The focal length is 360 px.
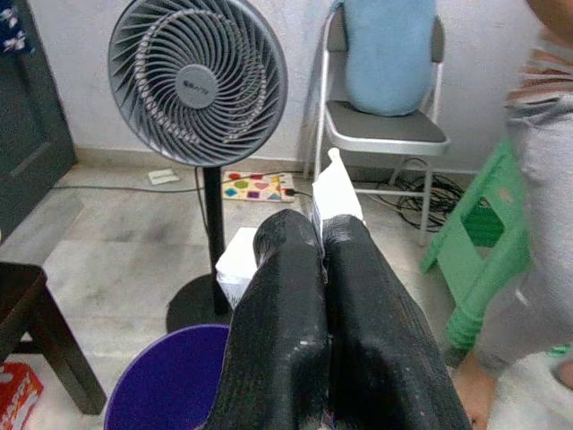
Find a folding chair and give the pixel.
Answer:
(380, 125)

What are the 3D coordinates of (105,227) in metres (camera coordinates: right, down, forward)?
(-0.595, 0.050, 1.177)

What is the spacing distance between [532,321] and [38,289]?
818 mm

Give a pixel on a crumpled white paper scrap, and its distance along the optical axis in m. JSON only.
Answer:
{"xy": [333, 193], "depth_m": 0.097}

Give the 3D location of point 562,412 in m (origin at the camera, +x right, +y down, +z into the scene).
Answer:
(0.666, 0.482, 0.864)

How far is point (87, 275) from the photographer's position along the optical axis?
1030mm

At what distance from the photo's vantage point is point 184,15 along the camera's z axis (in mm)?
482

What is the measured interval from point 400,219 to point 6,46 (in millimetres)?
1325

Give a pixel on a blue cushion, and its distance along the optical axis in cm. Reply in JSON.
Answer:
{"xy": [389, 55], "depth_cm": 112.3}

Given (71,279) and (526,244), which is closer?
(526,244)

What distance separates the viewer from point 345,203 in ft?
0.31

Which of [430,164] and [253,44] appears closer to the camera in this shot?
[253,44]

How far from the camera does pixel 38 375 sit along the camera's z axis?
0.81 meters

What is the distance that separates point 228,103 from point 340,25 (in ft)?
2.60

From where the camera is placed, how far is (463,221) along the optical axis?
1.02m

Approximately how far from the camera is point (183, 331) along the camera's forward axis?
624 mm

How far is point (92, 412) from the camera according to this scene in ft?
2.49

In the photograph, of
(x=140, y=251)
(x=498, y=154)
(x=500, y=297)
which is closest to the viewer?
(x=500, y=297)

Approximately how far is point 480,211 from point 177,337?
0.85 meters

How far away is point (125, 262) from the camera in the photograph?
107.7cm

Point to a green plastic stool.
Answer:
[479, 233]
